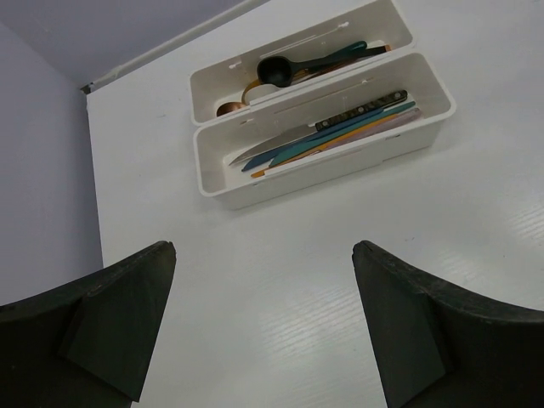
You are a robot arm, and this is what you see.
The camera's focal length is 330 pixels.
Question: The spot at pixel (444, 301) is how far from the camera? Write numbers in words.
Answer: eight centimetres

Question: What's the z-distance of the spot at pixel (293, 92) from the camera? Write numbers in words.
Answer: thirty-nine centimetres

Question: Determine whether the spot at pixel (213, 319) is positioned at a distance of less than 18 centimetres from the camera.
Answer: nope

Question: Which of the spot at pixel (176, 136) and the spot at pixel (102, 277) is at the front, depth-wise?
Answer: the spot at pixel (102, 277)

